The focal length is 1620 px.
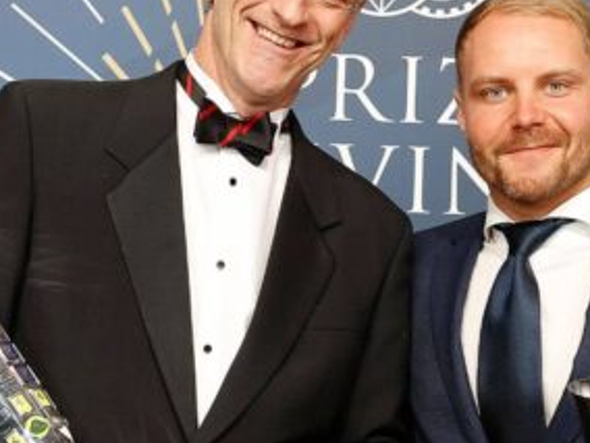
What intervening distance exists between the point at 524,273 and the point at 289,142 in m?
0.46

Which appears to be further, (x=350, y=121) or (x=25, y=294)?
(x=350, y=121)

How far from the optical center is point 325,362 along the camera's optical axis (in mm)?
2515

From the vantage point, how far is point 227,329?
98.0 inches

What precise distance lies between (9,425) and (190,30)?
1680 millimetres

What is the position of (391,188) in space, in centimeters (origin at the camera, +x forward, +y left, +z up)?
(367, -22, 8)

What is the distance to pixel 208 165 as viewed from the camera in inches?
102

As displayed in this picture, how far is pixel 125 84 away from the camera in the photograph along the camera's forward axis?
2667mm

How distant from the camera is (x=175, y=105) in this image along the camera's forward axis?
2634 millimetres

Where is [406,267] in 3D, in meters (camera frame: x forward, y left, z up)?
(2.73, -0.19, -0.08)

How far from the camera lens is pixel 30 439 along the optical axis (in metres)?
2.19

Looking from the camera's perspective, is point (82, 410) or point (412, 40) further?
point (412, 40)

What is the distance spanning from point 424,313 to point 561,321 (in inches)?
9.7

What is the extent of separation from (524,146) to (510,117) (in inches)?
2.1

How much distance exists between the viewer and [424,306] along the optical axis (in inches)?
107

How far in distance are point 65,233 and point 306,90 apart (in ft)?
4.32

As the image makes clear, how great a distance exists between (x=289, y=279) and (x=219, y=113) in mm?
294

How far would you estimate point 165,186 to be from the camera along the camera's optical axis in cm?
252

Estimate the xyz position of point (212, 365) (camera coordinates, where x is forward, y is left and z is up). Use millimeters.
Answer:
(2460, 125, -219)

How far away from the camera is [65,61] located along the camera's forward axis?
3.71m
